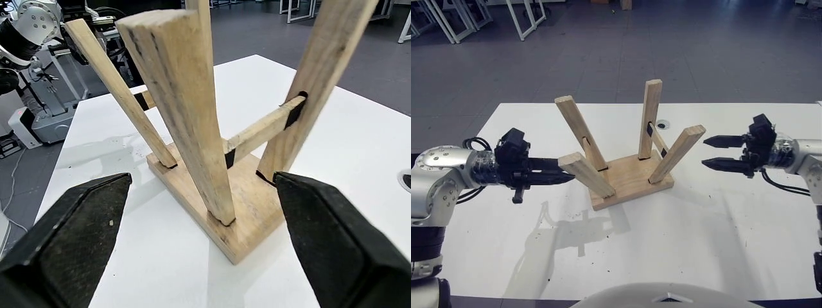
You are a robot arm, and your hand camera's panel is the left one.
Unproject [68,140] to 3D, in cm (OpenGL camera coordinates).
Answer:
(-35.0, 6.7, -50.8)

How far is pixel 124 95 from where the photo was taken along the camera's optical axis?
24.0 cm

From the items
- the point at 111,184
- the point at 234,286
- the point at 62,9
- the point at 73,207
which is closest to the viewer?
the point at 73,207

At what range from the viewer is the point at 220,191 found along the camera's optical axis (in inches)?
6.63

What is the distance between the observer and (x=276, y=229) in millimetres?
237

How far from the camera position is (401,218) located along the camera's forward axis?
228mm

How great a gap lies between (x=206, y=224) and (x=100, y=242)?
0.584 feet

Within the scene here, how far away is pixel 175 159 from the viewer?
325 millimetres

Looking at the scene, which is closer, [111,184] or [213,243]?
[111,184]

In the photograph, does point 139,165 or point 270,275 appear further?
point 139,165

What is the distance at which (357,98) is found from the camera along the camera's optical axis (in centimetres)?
41.6

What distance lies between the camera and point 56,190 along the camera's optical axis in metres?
0.371

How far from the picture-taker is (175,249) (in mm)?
244

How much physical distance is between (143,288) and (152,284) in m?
0.011

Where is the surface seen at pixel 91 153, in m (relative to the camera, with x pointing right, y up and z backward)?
(-0.252, 0.031, -0.444)

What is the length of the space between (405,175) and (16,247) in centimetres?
39.5

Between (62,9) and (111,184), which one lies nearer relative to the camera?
(111,184)

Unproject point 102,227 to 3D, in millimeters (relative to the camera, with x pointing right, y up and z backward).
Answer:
(-38, -23, -74)

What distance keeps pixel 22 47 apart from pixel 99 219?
439 millimetres

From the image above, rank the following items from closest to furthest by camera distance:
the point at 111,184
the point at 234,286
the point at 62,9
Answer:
the point at 111,184 → the point at 234,286 → the point at 62,9

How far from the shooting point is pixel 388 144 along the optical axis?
313mm

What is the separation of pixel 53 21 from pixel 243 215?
1.413 ft

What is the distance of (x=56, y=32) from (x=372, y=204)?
55.1cm
